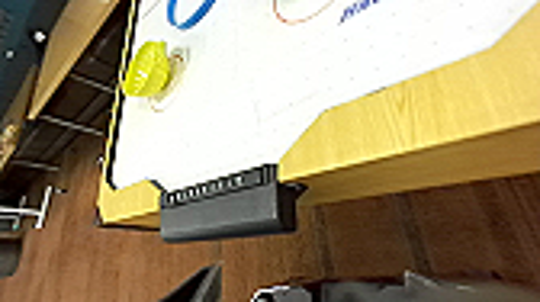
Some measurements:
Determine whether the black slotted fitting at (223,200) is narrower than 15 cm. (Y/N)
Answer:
Y.
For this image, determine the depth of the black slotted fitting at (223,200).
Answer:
34.2 cm.
